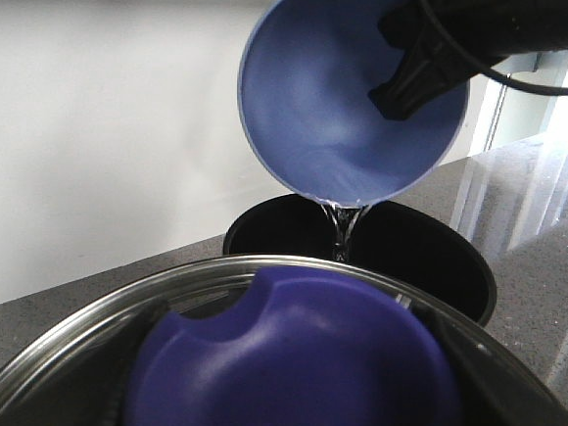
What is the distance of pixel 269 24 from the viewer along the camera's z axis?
0.29 m

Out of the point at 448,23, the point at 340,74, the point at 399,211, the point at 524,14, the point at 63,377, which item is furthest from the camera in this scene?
the point at 399,211

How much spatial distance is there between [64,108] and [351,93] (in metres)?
0.24

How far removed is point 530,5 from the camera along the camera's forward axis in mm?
225

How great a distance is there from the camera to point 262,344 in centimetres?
9.5

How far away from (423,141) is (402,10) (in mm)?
87

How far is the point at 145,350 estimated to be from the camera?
0.288ft

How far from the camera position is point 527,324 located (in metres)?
0.47

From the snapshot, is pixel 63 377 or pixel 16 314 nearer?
pixel 63 377

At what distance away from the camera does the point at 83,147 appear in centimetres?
42.6

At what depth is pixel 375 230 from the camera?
1.279ft

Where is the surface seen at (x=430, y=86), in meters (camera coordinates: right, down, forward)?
(0.079, -0.068, 0.258)

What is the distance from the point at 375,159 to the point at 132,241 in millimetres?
283

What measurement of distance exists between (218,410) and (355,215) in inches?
10.40

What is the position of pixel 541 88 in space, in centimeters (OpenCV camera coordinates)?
(14.1, -6.8, 26.2)

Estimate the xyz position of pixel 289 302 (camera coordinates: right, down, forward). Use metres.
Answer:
(0.001, 0.018, 0.099)

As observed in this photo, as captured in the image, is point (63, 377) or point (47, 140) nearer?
point (63, 377)

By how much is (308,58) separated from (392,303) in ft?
0.85

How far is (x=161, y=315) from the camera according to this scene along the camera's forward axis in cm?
9.7

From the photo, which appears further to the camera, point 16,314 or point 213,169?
point 213,169

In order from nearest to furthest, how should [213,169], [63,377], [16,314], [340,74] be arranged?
[63,377] → [340,74] → [16,314] → [213,169]

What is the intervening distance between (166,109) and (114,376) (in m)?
0.41

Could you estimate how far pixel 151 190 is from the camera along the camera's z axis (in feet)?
1.60
